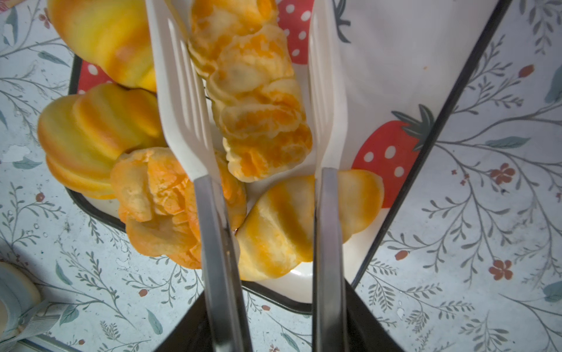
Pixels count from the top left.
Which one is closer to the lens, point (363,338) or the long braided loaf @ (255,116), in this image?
point (363,338)
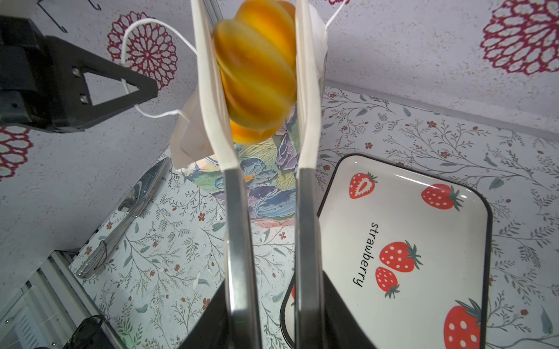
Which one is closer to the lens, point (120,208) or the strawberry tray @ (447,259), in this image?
the strawberry tray @ (447,259)
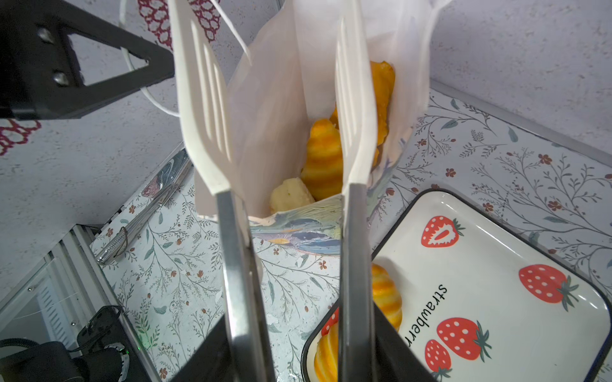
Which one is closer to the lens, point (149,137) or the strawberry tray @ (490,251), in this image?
the strawberry tray @ (490,251)
